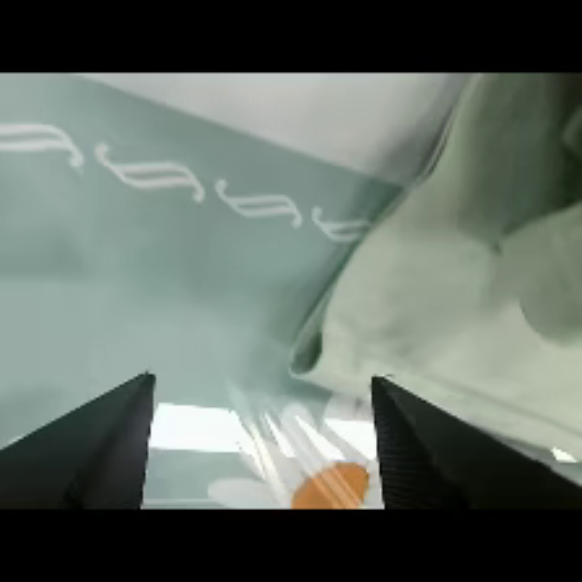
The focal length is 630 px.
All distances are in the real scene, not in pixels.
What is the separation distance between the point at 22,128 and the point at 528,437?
283 millimetres

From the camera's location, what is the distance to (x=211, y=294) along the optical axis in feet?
0.680

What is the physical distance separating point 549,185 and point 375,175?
0.269 ft

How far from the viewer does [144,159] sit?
0.179 m

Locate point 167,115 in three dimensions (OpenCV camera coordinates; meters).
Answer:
(-0.029, -0.052, 0.176)

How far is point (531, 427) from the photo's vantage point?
32.3 centimetres

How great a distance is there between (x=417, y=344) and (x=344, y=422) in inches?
1.74

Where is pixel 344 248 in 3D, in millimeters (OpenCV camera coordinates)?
(26, -19, 222)

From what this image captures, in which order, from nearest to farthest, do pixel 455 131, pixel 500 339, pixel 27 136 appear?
pixel 27 136 → pixel 455 131 → pixel 500 339

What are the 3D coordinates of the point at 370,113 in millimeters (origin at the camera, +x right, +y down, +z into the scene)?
(31, -60, 198)

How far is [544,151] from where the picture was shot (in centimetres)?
23.8

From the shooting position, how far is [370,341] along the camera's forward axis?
9.71 inches

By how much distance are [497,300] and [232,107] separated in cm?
14.8

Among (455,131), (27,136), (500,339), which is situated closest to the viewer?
(27,136)

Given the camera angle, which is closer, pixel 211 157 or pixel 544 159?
pixel 211 157

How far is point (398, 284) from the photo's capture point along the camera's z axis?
23.9 cm

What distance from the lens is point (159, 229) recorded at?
19.0 centimetres

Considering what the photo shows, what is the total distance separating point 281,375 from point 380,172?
82 mm

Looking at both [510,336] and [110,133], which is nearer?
[110,133]

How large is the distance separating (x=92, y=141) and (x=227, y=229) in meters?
0.050

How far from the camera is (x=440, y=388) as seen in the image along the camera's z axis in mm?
277

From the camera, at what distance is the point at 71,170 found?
0.172 metres

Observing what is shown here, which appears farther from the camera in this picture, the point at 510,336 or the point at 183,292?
the point at 510,336
